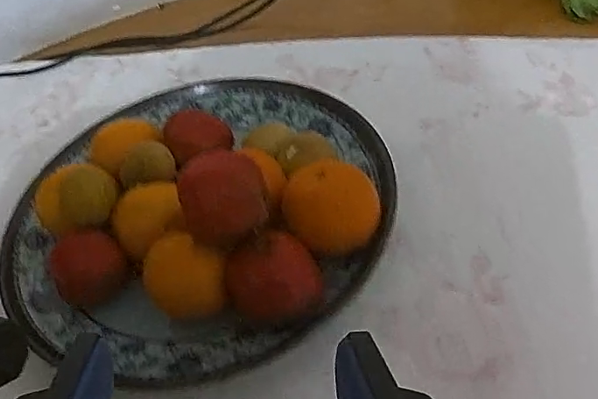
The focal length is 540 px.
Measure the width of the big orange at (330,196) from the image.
Probably around 3.3 centimeters.
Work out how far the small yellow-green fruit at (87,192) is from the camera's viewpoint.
The camera is 21.9 centimeters from the small yellow-green fruit at (87,192).
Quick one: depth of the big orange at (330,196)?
18.2 centimeters or so.
